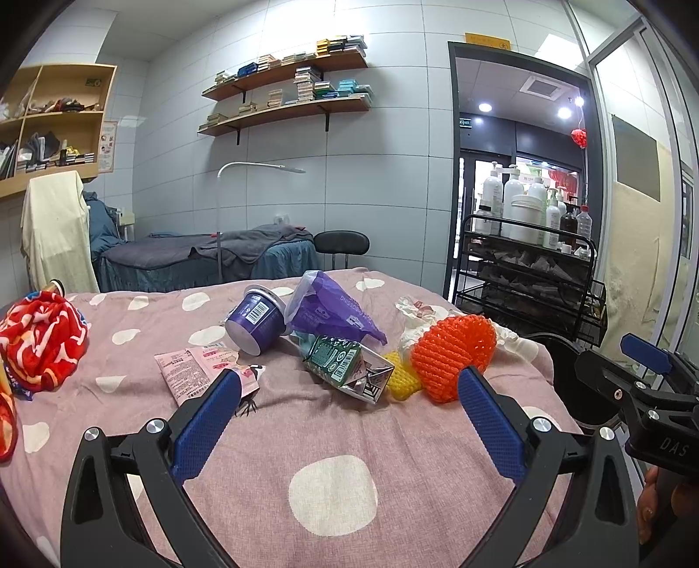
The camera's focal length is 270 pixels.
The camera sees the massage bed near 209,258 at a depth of 39.3 inches.
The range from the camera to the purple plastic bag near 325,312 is 13.3 inches.
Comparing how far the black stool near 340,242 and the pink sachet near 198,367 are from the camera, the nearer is the pink sachet.
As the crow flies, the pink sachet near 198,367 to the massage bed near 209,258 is 34.4 inches.
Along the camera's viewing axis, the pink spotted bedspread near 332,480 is 6.3 inches out.
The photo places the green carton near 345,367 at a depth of 9.2 inches.
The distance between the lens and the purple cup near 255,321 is 12.6 inches.
